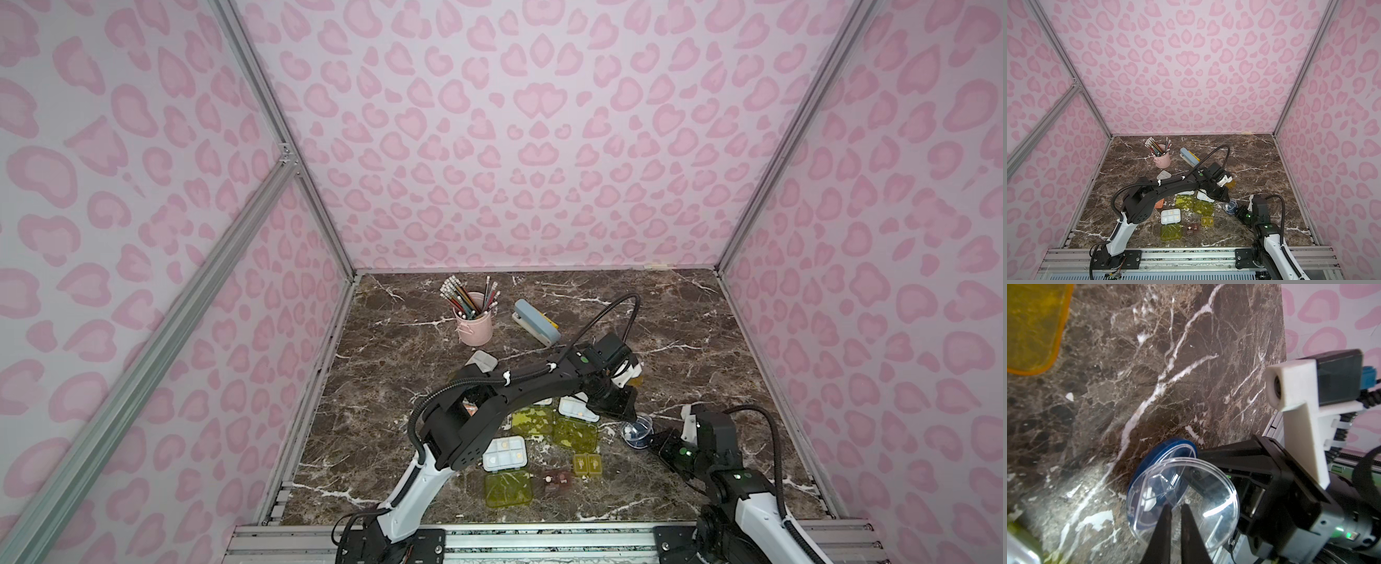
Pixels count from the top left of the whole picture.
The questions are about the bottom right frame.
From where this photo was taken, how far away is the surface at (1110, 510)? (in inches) roughly 4.8 inches
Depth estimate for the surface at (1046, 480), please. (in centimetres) roughly 8.8 centimetres
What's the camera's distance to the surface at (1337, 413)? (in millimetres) roughly 115 millimetres
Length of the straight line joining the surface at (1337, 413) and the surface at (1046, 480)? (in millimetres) roughly 191 millimetres
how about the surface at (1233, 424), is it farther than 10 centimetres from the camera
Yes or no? yes
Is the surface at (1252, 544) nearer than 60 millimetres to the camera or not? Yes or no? no
